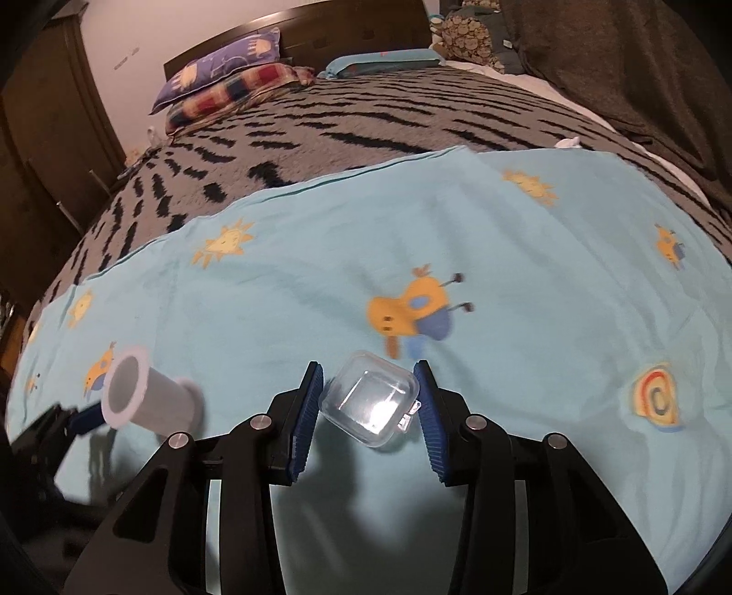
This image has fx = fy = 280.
deeper object, the spot at (175, 186) vs the spot at (260, 329): spot at (175, 186)
deeper object, the spot at (380, 425) vs the spot at (501, 309): spot at (501, 309)
deeper object, the spot at (508, 277) vs the spot at (288, 493): spot at (508, 277)
the spot at (456, 377) distance to camera (metres): 0.118
d(the spot at (508, 277), the spot at (175, 186)) (metres): 0.586
the spot at (456, 377) to the spot at (288, 493) dist (metres): 0.091
